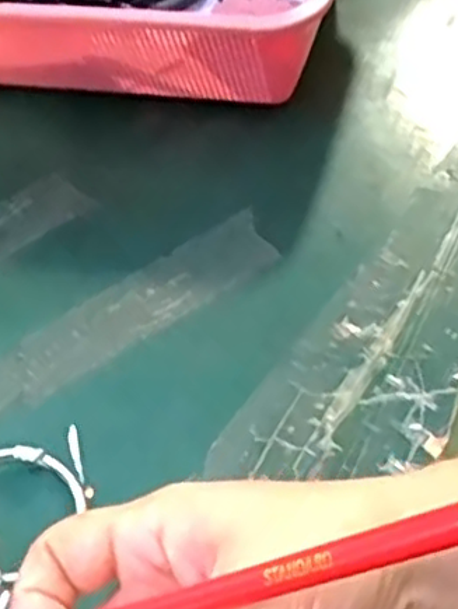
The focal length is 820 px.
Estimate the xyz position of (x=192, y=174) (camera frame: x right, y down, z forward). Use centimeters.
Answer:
(-2.2, -7.9, 49.7)

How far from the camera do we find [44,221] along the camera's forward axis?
48.6cm

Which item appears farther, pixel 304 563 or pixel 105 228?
pixel 105 228

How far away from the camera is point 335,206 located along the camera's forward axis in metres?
0.457

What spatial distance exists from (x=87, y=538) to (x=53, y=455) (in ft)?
0.447

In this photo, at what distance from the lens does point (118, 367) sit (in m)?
0.409

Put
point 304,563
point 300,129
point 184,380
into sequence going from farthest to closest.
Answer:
point 300,129
point 184,380
point 304,563

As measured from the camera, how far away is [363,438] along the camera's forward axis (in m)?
0.364

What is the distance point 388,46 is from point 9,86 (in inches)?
10.28

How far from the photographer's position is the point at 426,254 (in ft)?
1.387

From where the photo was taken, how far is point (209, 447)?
0.375 metres

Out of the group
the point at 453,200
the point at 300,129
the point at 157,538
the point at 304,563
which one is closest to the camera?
the point at 304,563

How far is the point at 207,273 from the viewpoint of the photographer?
44.1cm

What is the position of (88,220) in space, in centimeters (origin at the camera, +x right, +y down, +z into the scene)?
(-8.2, -4.9, 48.2)

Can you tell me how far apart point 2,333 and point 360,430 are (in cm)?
19.3

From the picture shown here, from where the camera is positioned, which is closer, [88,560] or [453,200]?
[88,560]

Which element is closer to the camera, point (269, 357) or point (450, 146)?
point (269, 357)

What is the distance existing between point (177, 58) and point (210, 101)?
0.044 metres

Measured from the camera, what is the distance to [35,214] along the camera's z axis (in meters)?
0.493

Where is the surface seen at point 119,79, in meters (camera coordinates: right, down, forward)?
(-0.070, -0.145, 0.527)

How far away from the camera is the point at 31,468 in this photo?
0.377 m

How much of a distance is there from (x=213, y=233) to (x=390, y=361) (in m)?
0.130

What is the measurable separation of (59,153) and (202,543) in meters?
0.346
